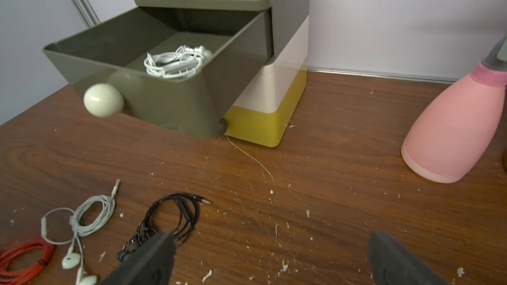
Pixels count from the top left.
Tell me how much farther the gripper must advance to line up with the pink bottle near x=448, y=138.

16.5 cm

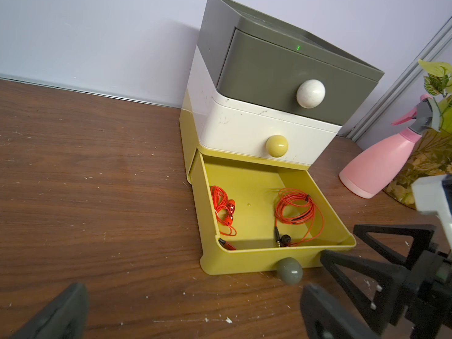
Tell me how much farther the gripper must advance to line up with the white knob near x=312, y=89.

18.1 cm

